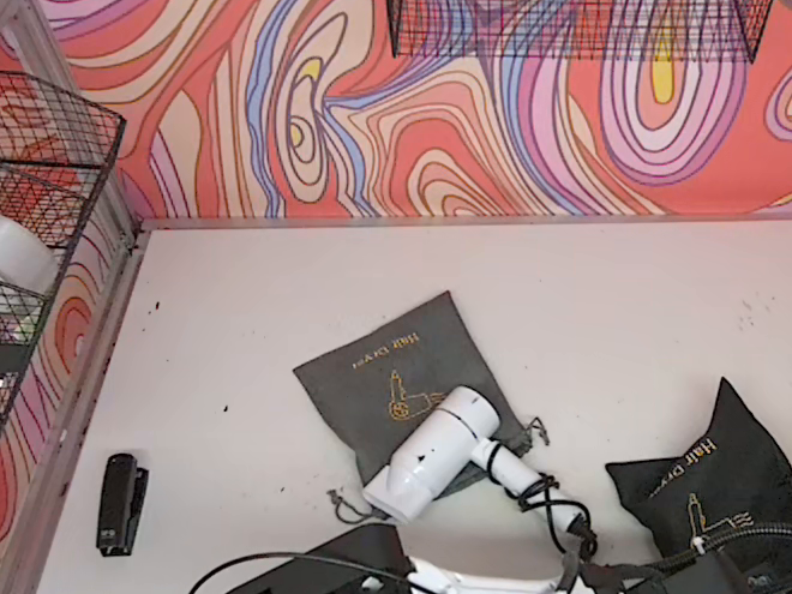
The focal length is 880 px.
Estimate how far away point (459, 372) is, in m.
1.055
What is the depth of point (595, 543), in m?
0.915
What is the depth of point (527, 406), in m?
1.042
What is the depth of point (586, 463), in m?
0.986
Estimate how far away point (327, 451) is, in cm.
99.6
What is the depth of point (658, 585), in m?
0.682
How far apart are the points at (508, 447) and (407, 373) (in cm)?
15.9
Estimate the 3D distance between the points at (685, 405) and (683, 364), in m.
0.057
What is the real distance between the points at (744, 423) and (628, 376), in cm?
16.2
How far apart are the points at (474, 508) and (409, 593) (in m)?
0.467
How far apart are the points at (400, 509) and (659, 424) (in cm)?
31.5
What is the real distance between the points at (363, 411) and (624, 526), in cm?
32.1
